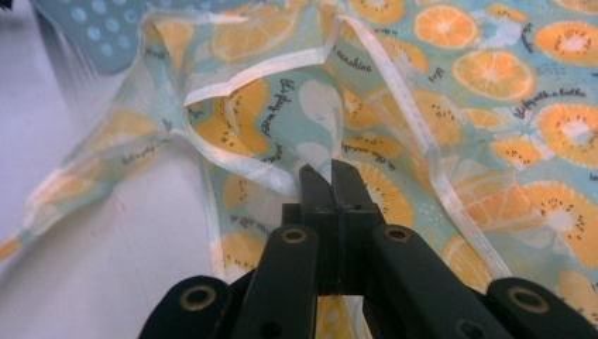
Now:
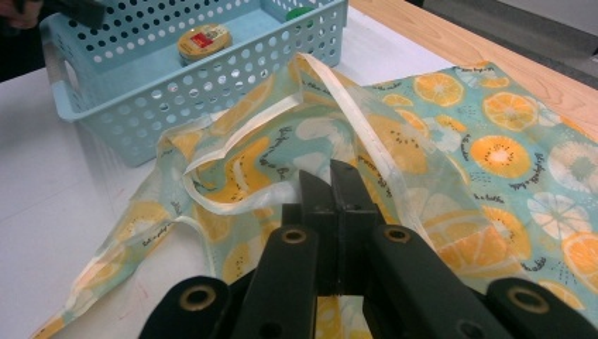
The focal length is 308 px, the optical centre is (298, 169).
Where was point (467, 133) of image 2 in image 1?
[528, 22]
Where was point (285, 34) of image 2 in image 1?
out of view
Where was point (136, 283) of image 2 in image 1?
[112, 197]
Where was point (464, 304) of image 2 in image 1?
on the gripper
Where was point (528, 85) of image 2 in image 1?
out of view
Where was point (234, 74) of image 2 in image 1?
out of view
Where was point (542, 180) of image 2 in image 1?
out of view
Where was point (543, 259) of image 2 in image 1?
out of view
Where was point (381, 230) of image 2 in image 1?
on the gripper
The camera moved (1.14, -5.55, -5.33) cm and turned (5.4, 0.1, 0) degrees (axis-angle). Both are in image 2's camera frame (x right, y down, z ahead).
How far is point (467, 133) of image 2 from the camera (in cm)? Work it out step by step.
Same point in image 1: (528, 22)
Lens distortion: small
Corrected for the turn = (528, 22) rotated by (-5.4, -0.1, 0) degrees = (518, 56)
Disparity in y = 56 - 133 = -77 px
Pixels from centre = 56 - 169 = -113 px
Depth = (focal length * move down - pixels from centre * move ahead) / disparity = (308 * (-5.55) - (-113) * (-5.33)) / (-77) = (-1709.4 - 602.29) / (-77) = -2311.69 / (-77) = 30.0 cm
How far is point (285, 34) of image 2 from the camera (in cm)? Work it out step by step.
Same point in image 1: out of view, so can't triangulate
Depth by eye ~ 30.7 cm
